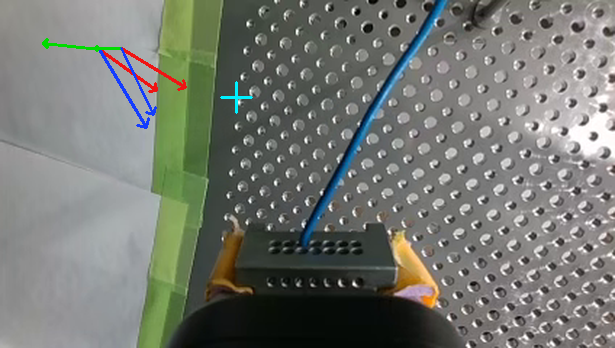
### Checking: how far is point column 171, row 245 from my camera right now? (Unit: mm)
397

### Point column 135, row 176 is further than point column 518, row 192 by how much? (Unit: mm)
64

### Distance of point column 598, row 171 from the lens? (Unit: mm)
313

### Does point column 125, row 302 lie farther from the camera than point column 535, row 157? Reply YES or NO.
YES

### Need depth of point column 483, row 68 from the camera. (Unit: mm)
313

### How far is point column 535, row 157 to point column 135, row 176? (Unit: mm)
328

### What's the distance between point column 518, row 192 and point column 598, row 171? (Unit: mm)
54

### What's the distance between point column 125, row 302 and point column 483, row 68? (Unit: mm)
378

